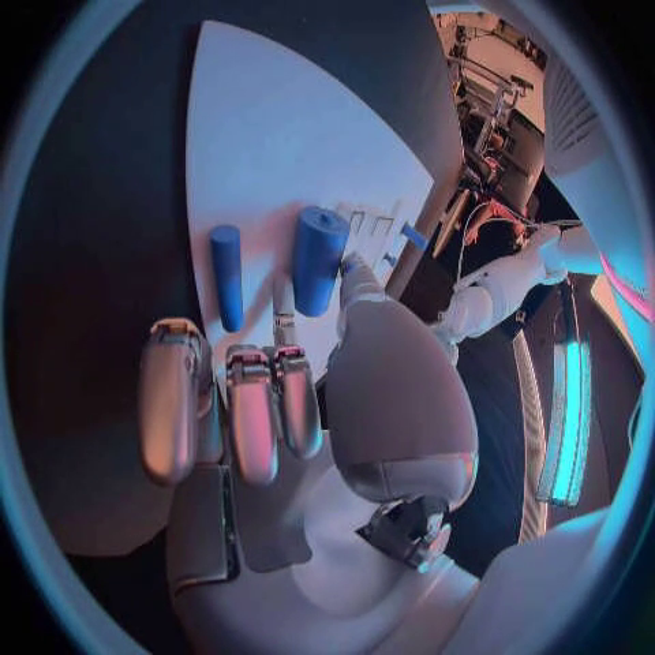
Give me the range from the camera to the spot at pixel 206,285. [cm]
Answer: 8.9
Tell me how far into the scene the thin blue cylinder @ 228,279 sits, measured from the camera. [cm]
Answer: 8.0
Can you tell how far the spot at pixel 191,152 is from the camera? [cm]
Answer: 4.9
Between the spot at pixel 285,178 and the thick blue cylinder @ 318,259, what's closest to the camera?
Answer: spot at pixel 285,178
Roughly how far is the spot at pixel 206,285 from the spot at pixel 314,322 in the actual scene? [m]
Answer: 0.145
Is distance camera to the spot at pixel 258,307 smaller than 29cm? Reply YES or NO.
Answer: YES
